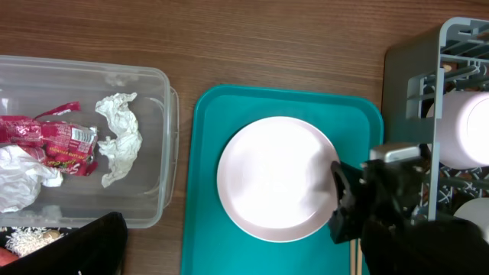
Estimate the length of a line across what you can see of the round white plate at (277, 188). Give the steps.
Actual span ≈ 19.1 cm
Edge pixels: (275, 241), (279, 117)
Span in the image = √((279 − 275)² + (241 − 117)²) = 124 px
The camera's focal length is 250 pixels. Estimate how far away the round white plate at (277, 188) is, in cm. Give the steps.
Depth = focal length × actual span / span in the image = 250 × 19.1 / 124 = 38.5 cm
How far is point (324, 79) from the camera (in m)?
0.412
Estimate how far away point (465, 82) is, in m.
0.395
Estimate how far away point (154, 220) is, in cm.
28.3
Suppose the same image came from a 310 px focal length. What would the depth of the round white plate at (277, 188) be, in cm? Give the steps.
Depth = focal length × actual span / span in the image = 310 × 19.1 / 124 = 47.8 cm
